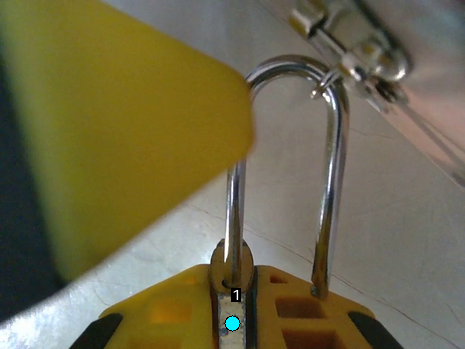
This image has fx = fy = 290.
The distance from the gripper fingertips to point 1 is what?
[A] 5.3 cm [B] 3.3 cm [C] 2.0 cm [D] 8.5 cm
[C] 2.0 cm
